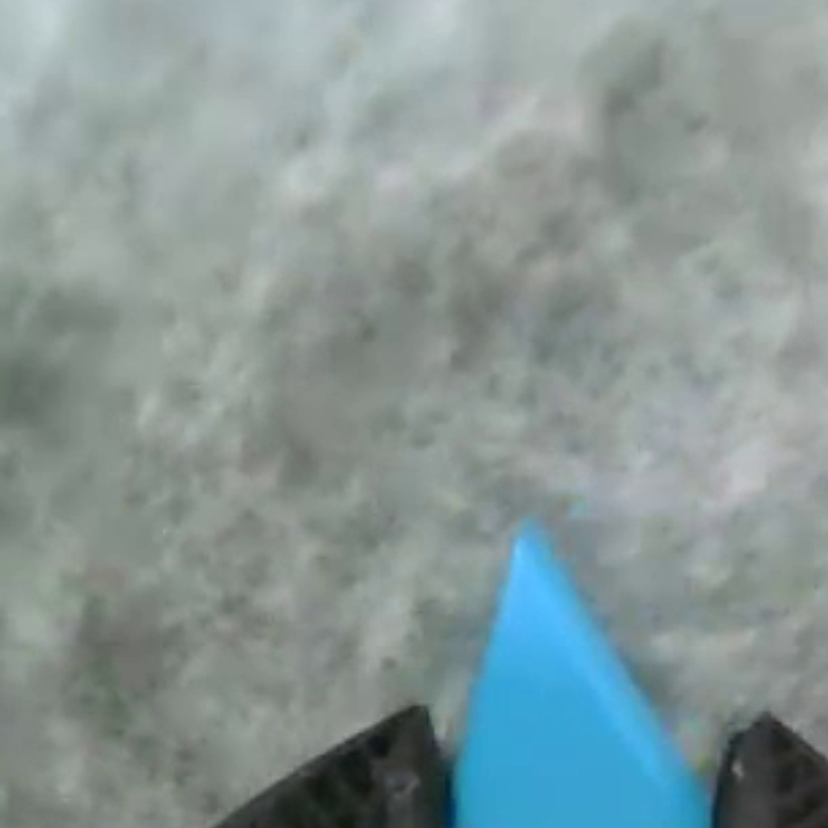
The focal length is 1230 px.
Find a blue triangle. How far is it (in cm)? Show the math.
Position in the image: (549, 766)
Edge pixels: (462, 749), (710, 809)
Size in the image = sqrt((710 - 462)^2 + (809 - 749)^2) = 255 px
Real size ≈ 2.6 cm
Distance = focal length * real size / size in the image = 1230 * 2.6 / 255 = 12.5 cm
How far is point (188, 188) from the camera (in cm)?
11.2
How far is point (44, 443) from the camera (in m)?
0.120
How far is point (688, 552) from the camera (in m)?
0.121
